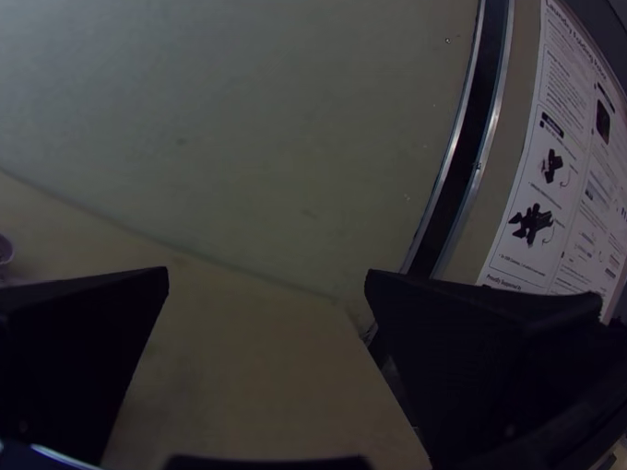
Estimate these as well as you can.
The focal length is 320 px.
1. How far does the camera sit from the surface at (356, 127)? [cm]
55.2 cm
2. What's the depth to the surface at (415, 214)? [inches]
24.5 in
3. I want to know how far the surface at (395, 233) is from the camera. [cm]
62.5 cm
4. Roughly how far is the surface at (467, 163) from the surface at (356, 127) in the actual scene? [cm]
26.6 cm
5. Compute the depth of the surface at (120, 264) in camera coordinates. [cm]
38.2 cm
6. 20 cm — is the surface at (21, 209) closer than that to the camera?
no
